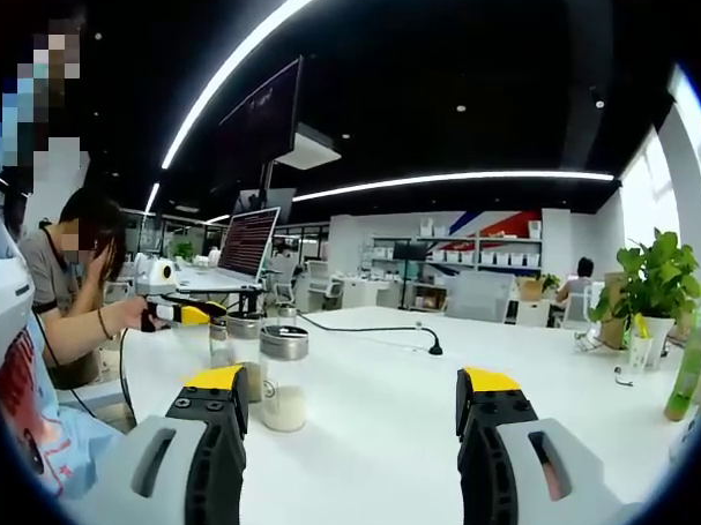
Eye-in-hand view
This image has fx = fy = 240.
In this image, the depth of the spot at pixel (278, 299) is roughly 298.6 centimeters.
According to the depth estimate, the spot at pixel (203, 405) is 6.5 centimeters from the camera.
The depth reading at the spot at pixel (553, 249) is 356.8 centimeters.
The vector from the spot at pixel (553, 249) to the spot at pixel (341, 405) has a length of 521.5 centimeters.
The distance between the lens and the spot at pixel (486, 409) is 6.7 centimeters.
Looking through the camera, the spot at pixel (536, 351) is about 51.7 centimeters away.
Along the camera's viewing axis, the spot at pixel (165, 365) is 29.6 centimeters out.
